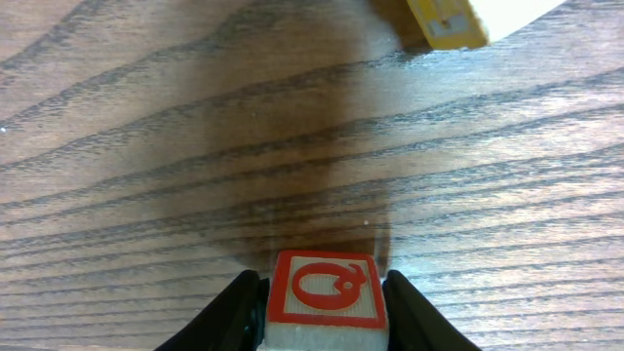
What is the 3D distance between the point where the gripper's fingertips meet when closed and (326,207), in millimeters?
25

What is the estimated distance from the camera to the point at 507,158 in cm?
8.7

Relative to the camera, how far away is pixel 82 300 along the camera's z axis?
11.5 centimetres

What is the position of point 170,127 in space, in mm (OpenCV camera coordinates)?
(-40, -14, 89)

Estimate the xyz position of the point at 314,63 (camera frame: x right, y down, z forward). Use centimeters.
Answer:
(0.0, -2.9, 8.1)

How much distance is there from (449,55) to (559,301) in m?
0.090

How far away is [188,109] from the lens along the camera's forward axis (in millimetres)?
87

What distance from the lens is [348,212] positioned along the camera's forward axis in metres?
0.096

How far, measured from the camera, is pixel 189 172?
9.4cm

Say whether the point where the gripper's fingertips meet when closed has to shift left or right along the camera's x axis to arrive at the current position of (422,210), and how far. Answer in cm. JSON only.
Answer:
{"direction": "right", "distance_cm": 3.4}

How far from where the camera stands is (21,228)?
0.343ft

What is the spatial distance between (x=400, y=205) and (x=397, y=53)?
0.043 meters

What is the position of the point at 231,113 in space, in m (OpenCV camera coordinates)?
(-0.022, -0.017, 0.087)

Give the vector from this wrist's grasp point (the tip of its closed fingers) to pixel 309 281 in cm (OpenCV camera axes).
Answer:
(0.0, -0.6, -1.1)

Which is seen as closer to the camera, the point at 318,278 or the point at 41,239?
the point at 318,278

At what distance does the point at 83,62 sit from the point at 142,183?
0.036 m

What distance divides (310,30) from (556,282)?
0.108 m

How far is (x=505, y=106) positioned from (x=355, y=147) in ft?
0.133

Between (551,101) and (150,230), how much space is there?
0.122 meters

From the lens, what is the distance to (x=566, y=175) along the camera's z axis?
88 millimetres

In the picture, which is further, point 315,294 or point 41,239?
point 41,239

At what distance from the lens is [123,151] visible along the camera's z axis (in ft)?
0.304

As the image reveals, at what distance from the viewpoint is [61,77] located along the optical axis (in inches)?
3.37

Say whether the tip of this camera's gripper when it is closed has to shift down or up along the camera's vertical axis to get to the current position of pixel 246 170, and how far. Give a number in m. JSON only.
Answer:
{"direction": "up", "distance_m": 0.035}

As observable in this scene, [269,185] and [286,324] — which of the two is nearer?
[286,324]
